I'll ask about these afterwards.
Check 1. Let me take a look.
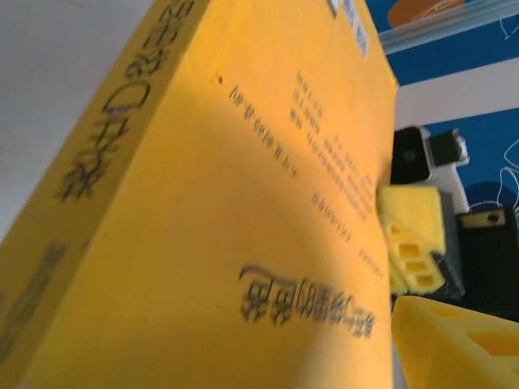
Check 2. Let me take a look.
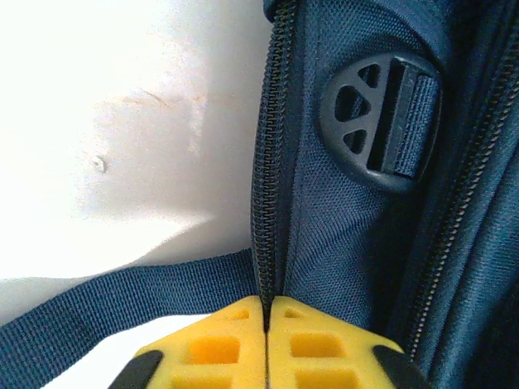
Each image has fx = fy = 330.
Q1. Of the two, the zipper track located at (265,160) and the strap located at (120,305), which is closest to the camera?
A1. zipper track

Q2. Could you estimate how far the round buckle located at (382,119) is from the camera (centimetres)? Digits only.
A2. 11.0

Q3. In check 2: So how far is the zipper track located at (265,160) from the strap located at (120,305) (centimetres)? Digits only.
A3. 7.1

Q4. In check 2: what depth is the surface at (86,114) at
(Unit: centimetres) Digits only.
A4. 10.6

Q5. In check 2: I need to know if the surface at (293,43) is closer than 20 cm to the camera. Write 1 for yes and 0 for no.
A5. 1

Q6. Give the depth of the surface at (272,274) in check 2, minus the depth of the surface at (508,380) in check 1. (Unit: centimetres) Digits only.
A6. 3.5

